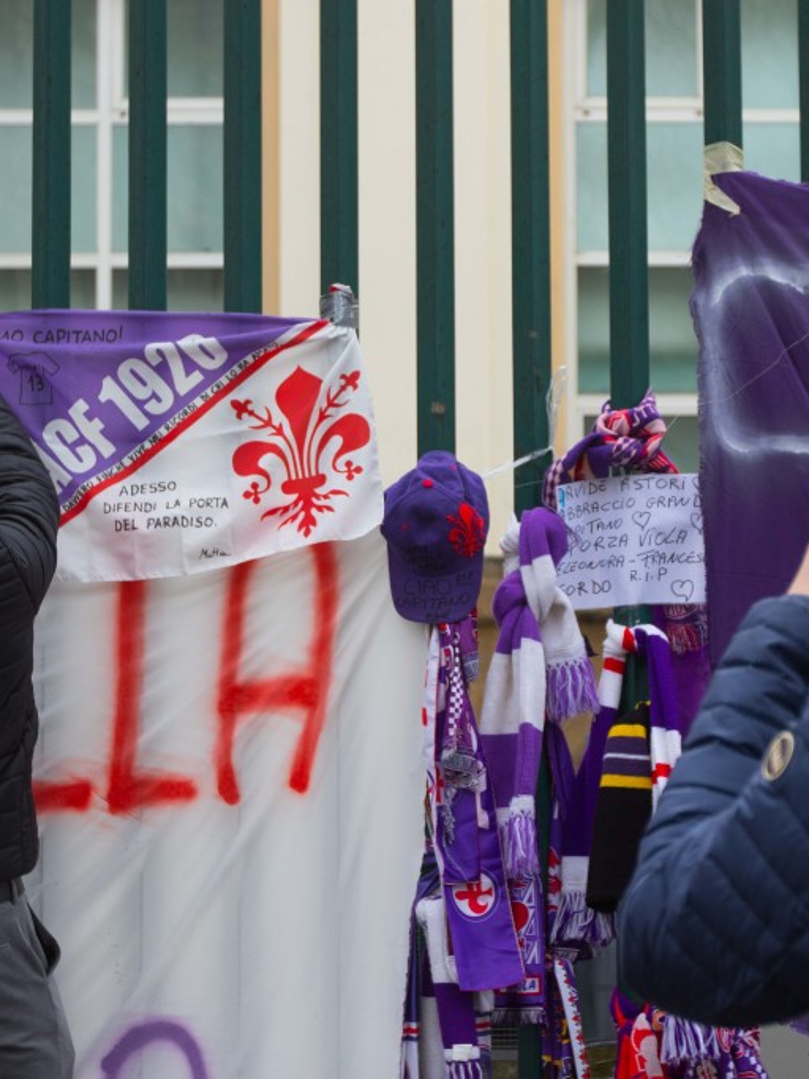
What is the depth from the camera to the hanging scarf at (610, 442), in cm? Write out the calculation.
Edges: (543, 503), (675, 464)
Real size parallel to the image plane ~ 28.6 cm
Size in the image = sqrt((675 - 543)**2 + (503 - 464)**2) = 138 px
Focal length ~ 1820 px
Depth = focal length * real size / size in the image = 1820 * 28.6 / 138 = 377.2 cm
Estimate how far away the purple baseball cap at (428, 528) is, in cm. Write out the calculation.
Edges: (443, 451), (426, 625)
Real size parallel to the image plane ~ 36.4 cm
Size in the image = sqrt((443 - 426)**2 + (625 - 451)**2) = 175 px
Depth = focal length * real size / size in the image = 1820 * 36.4 / 175 = 378.6 cm
